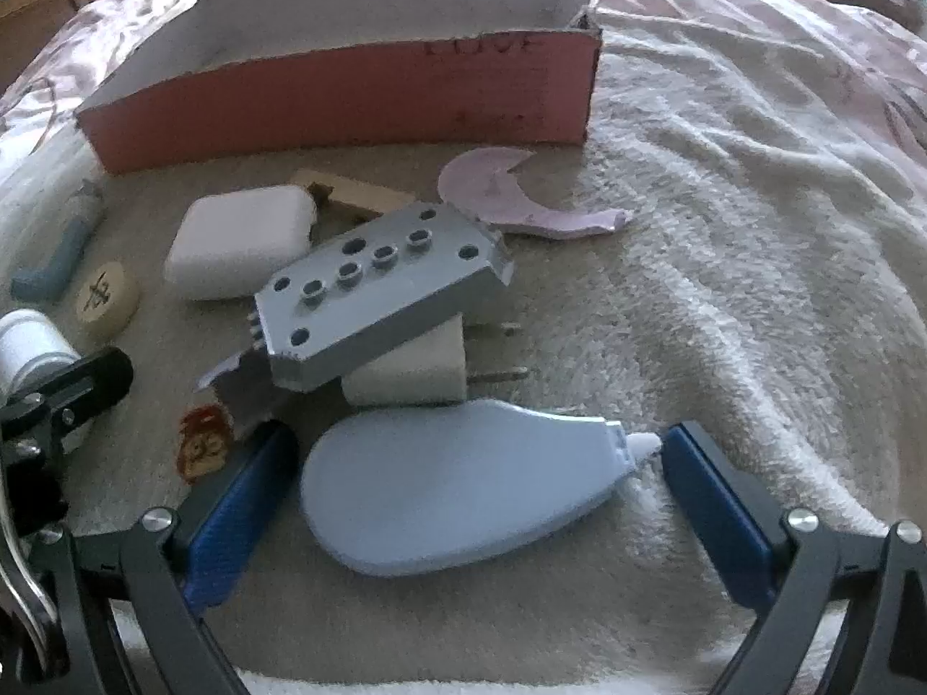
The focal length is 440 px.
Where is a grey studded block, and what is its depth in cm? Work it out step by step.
Position in the image: (380, 295)
Endpoints: (265, 345), (489, 229)
Apparent size = √((489 - 265)² + (345 - 229)²) = 252 px
Actual size ≈ 6.3 cm
Distance = focal length · actual size / apparent size = 440 · 6.3 / 252 = 11.0 cm
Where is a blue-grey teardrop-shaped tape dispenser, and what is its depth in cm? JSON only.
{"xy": [459, 490], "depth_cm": 8.9}
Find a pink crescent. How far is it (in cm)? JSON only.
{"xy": [510, 195], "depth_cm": 15.4}
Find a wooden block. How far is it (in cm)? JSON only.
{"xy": [357, 195], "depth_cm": 14.7}
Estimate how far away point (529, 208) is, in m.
0.150
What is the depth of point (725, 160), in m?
0.171
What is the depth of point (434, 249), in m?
0.111
